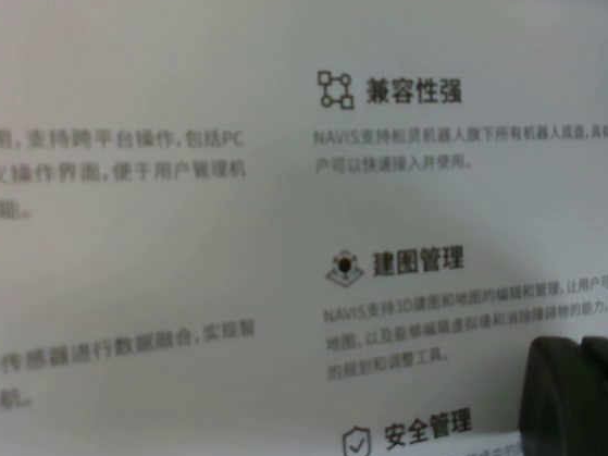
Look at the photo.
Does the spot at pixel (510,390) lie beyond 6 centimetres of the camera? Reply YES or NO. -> YES
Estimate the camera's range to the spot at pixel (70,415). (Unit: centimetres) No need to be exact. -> About 9 centimetres
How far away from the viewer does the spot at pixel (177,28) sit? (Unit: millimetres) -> About 103 millimetres
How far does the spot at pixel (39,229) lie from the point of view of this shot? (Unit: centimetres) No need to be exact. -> About 9 centimetres
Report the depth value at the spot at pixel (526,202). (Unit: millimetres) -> About 123 millimetres
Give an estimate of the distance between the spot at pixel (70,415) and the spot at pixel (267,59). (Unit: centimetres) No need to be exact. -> About 6 centimetres
